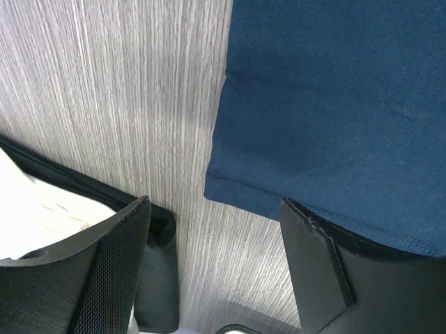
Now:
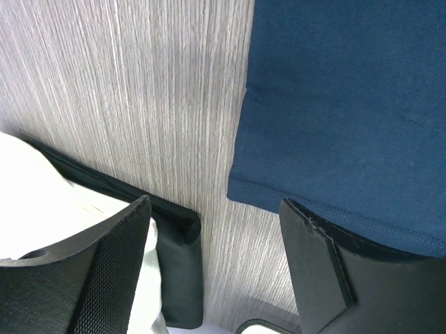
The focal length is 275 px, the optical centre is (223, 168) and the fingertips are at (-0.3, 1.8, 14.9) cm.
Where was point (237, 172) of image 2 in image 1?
[215, 168]
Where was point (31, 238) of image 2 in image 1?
out of view
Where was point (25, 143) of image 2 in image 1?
out of view
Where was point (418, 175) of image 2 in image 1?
[407, 174]
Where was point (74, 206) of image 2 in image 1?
[35, 204]
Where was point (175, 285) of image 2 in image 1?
[148, 289]
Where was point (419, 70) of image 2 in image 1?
[414, 59]
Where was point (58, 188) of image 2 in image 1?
[17, 183]
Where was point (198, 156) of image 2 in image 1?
[173, 150]
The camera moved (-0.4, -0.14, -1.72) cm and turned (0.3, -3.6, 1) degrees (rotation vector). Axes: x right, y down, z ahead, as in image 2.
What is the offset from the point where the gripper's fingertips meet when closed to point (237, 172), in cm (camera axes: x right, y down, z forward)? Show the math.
In image 1: (215, 168)
Lens distortion: small
With the camera's turn undone = (215, 168) rotated by (-0.3, 3.6, -1) degrees = (232, 169)
Parallax in x = 232 - 237 = -5 px, too small to triangulate
Estimated depth ≈ 20.9 cm
Right of the camera = (x - centre x) × depth / focal length = (237 - 223) × 20.9 / 275 = 1.1 cm
Down from the camera = (y - centre y) × depth / focal length = (172 - 168) × 20.9 / 275 = 0.3 cm
Offset = (right, down, depth) - fingertips = (1.1, 0.3, 20.9) - (-0.3, 1.8, 14.9) = (1.4, -1.5, 6.0) cm
Is that point where the fingertips would close? no
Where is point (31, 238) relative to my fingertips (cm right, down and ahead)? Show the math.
In image 1: out of view, so can't triangulate
Estimated depth ≈ 27.7 cm
Right of the camera ≈ -19.7 cm
Down from the camera ≈ 7.2 cm
Offset = (right, down, depth) - fingertips = (-19.7, 7.2, 27.7) - (-0.3, 1.8, 14.9) = (-19.4, 5.4, 12.8) cm
Is that point where the fingertips would close? no
